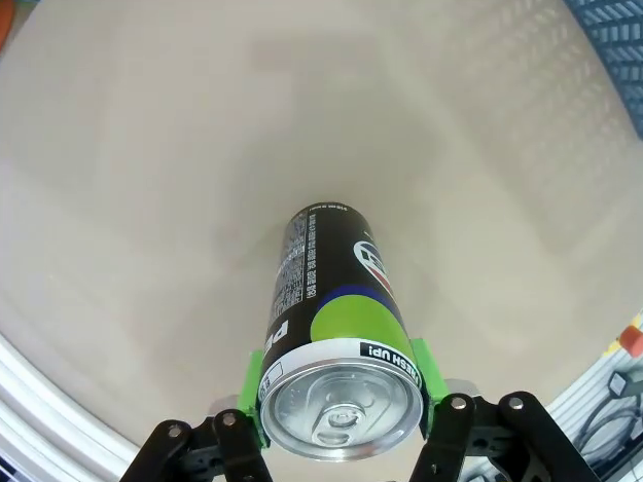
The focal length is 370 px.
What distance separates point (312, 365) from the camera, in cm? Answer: around 10.5 cm
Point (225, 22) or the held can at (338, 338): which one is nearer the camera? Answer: the held can at (338, 338)
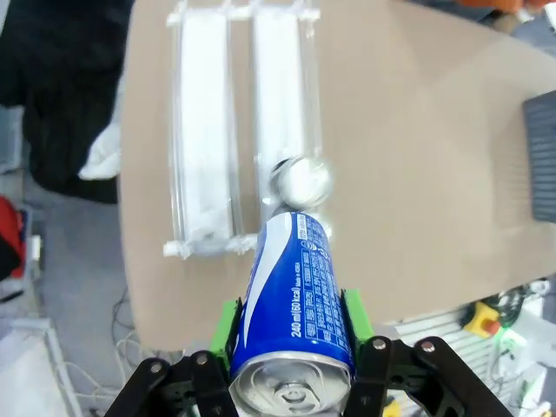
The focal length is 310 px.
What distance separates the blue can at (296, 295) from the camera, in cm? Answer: around 12.2 cm
